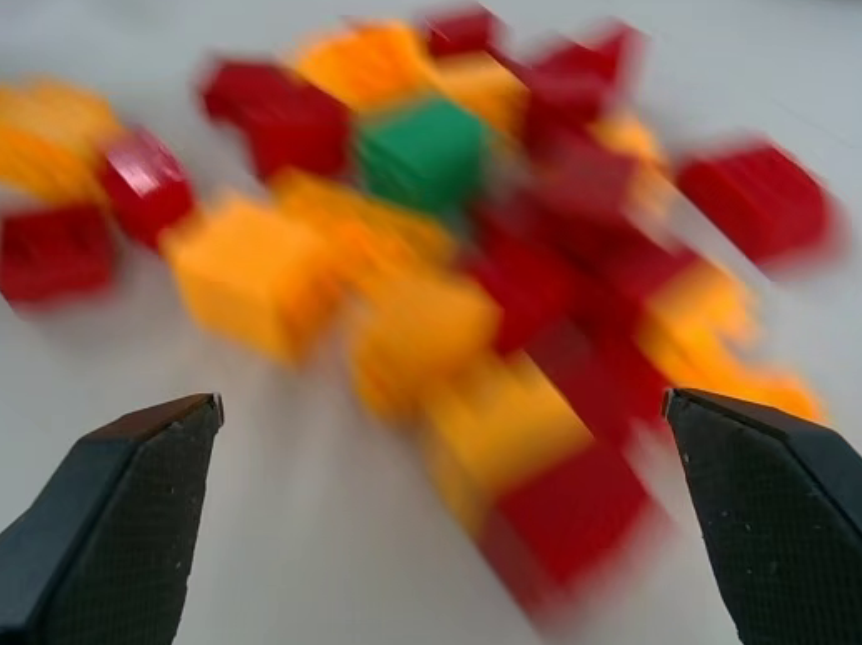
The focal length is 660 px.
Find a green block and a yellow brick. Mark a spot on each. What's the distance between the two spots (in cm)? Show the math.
Green block: at (422, 154), depth ≈ 21.6 cm
Yellow brick: at (252, 270), depth ≈ 18.2 cm
Difference across the image ≈ 6.4 cm
Depth difference = 21.6 − 18.2 = 3.4 cm
Total distance = √(difference across the image² + depth difference²) = √(6.4² + 3.4²) = 7.2 cm
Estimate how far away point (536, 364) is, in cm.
17.9
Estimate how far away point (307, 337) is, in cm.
19.8
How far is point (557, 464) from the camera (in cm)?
14.8
